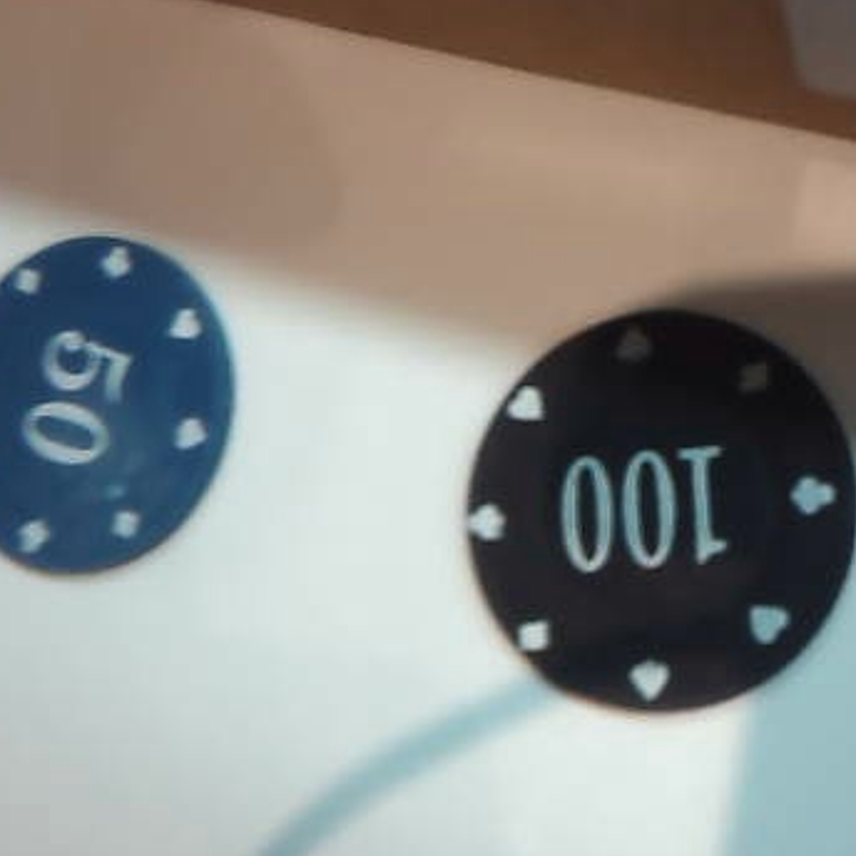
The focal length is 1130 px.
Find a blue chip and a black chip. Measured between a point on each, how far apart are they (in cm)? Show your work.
Blue chip: at (85, 401), depth ~ 13.0 cm
Black chip: at (665, 508), depth ~ 10.9 cm
Offset in the image plane ~ 6.6 cm
Depth offset = 13.0 - 10.9 = 2.1 cm
Straight-line distance = sqrt(offset in the image plane**2 + depth offset**2) = sqrt(6.6**2 + 2.1**2) = 6.9 cm
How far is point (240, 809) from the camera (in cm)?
12.1
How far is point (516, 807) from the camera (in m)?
0.112
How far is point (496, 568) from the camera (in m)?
0.114
